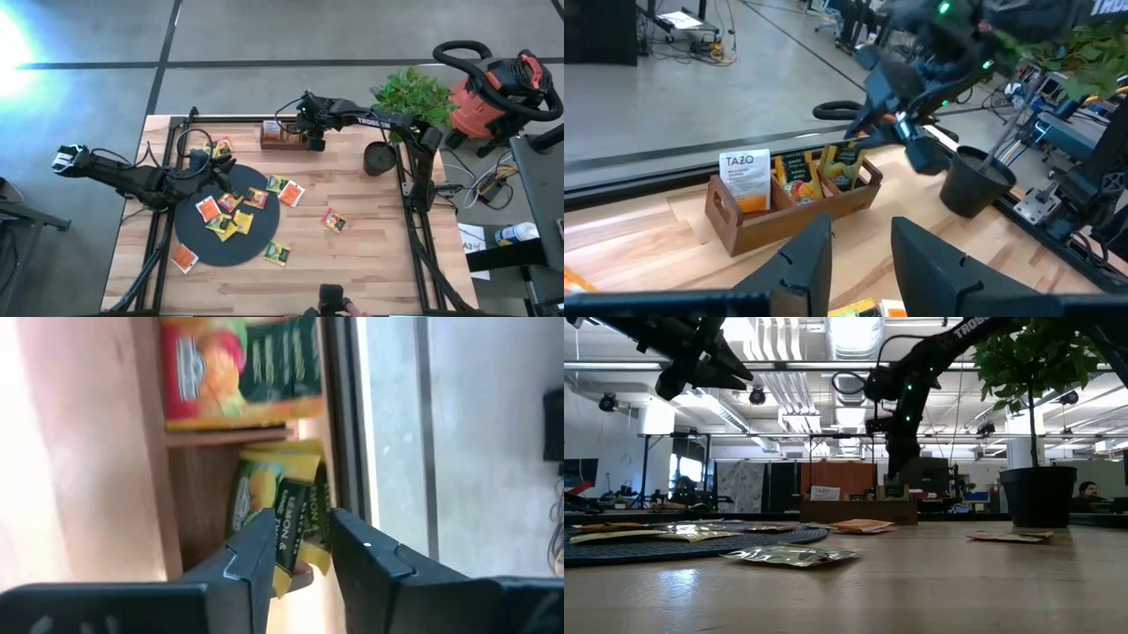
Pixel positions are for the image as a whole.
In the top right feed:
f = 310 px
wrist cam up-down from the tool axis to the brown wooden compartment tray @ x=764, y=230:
12.9 cm down
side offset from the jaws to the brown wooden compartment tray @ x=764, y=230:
9.6 cm to the left
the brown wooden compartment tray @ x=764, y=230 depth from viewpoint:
36.2 cm
